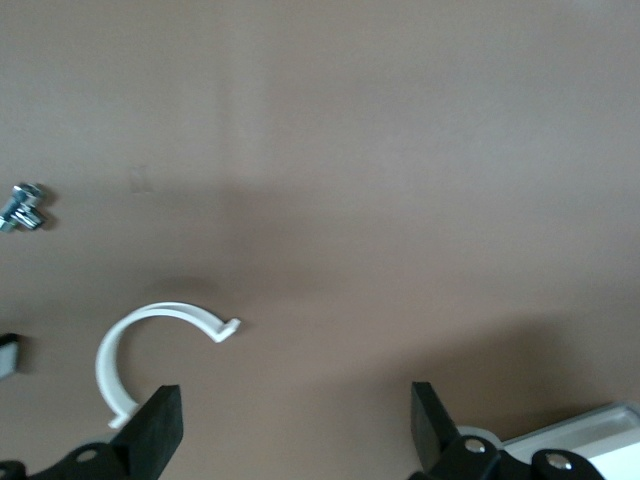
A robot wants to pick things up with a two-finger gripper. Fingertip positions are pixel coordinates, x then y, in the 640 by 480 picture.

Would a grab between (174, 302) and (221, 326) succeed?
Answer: No

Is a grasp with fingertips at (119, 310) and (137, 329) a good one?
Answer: Yes

